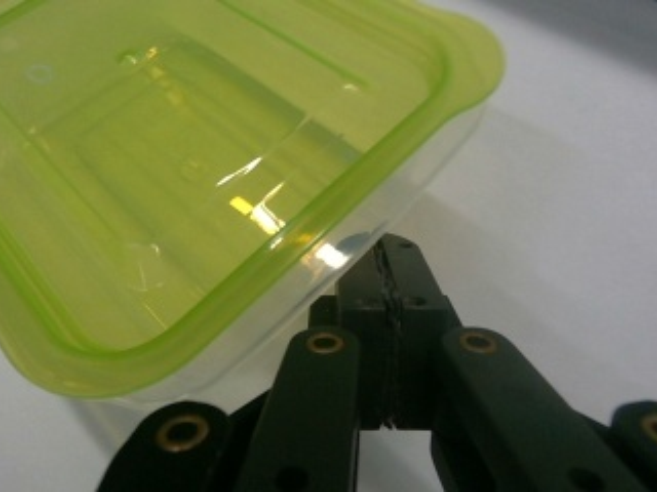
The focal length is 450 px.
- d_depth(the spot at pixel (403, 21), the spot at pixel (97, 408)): 0.071 metres
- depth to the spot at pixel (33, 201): 0.152 metres
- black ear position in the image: Black ear not visible
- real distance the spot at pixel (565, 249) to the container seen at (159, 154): 0.137 metres
